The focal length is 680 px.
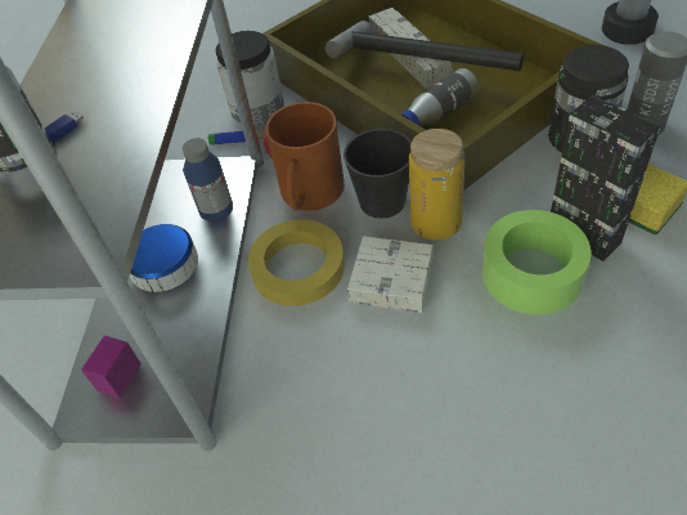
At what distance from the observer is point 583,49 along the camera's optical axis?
0.845 metres

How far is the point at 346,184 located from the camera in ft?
3.002

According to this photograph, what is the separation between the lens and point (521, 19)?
1002 millimetres

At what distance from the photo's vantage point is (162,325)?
2.565 ft

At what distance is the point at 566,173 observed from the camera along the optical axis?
2.462ft

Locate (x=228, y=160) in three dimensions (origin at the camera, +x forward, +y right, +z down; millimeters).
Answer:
(948, -162, -137)

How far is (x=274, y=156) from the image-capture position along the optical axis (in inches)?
33.09

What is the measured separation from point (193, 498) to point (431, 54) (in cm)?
68.7

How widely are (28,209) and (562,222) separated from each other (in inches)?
21.85

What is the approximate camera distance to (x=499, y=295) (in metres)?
0.765

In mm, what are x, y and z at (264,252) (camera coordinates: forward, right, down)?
(822, -96, -6)

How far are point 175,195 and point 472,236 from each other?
398 mm

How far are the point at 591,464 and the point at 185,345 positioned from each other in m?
0.436

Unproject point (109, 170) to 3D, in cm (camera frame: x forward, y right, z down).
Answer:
(57.0, -19.7, -7.4)

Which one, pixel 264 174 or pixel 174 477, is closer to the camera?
pixel 174 477

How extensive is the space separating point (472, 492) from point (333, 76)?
57.7 centimetres

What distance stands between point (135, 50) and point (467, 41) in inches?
23.40

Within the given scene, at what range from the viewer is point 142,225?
1.769 feet

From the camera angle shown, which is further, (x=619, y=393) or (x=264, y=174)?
(x=264, y=174)

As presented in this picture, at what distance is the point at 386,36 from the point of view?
1.026 m
